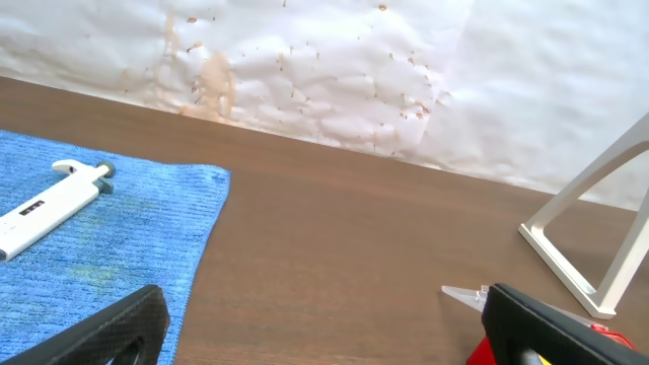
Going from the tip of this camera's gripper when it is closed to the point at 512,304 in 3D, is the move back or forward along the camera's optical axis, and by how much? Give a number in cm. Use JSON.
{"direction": "back", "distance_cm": 1.7}

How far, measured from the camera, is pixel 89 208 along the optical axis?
0.33m

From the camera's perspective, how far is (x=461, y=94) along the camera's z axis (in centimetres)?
60.5

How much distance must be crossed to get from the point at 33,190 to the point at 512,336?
426 mm

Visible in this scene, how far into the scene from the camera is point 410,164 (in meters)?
0.65

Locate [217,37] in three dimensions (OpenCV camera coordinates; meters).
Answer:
(-0.164, -0.241, 0.539)

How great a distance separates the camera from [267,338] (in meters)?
0.27

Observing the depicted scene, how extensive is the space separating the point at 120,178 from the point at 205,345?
0.24 metres

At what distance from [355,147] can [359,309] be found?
1.242ft

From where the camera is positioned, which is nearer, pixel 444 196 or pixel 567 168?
pixel 444 196

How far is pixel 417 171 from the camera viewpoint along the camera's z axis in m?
0.62

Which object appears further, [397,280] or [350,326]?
[397,280]

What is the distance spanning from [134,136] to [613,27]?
0.81m

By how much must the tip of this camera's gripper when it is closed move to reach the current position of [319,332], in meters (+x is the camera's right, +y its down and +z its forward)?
(0.002, 0.092, 0.187)

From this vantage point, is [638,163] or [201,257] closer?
[201,257]

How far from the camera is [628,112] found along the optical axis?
639 mm

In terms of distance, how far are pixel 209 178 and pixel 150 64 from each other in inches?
10.84

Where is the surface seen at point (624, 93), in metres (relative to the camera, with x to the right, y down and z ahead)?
(0.584, -0.171, 0.620)

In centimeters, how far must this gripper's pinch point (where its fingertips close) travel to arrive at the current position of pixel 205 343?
19.5

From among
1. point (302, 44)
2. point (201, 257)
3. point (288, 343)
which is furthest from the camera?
point (302, 44)

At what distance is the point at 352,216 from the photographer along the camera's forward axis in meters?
0.45

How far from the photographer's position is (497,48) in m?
0.57

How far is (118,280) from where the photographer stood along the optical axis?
27.3 centimetres

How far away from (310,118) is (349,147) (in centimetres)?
9.5

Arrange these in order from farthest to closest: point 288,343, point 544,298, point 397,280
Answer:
1. point 544,298
2. point 397,280
3. point 288,343

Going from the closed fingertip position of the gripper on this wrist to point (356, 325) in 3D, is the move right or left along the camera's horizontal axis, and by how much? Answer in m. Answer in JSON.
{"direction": "right", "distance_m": 0.035}

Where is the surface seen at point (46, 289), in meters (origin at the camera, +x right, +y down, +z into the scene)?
(-0.209, 0.082, 0.251)
